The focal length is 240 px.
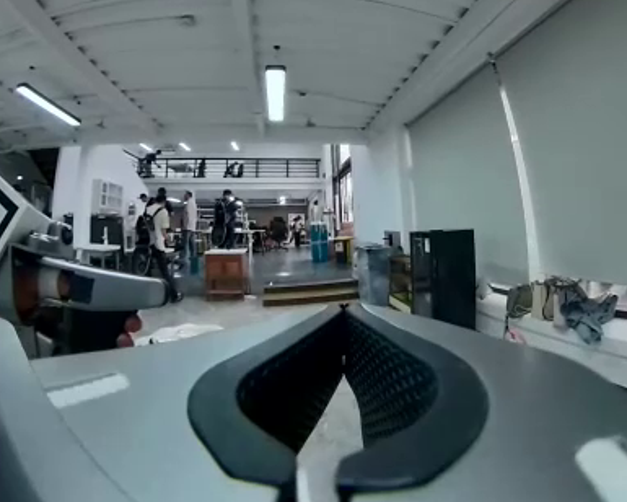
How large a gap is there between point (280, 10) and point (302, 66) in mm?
836

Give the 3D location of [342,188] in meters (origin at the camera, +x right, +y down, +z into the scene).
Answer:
(0.685, -1.468, 5.631)

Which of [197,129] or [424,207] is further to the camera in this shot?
[197,129]

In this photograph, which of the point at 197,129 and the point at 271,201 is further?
the point at 271,201

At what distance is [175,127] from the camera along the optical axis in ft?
12.301

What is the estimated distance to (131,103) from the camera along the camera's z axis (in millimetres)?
2708

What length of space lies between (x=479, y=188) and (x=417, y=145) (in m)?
1.333

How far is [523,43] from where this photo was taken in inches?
41.28

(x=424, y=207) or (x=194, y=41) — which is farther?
(x=424, y=207)

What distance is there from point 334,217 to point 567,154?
505.0 cm

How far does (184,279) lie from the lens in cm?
424.0

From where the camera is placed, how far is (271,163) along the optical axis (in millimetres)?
5728

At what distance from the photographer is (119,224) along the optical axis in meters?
4.425

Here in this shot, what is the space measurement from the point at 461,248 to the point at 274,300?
2745 mm

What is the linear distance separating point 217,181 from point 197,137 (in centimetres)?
195.7

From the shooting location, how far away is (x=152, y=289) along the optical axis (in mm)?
180

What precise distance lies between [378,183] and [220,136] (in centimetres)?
293.7

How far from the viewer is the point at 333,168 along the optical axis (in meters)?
5.668

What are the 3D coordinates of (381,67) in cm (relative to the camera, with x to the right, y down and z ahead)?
(76.4, -207.6, 221.6)

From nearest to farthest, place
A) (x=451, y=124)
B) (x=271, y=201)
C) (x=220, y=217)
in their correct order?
(x=451, y=124), (x=220, y=217), (x=271, y=201)

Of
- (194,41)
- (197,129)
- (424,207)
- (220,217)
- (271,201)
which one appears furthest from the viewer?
(271,201)

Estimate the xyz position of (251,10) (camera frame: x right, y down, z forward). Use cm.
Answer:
(-57.4, -186.6, 135.7)

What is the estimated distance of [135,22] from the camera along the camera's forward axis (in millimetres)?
1320
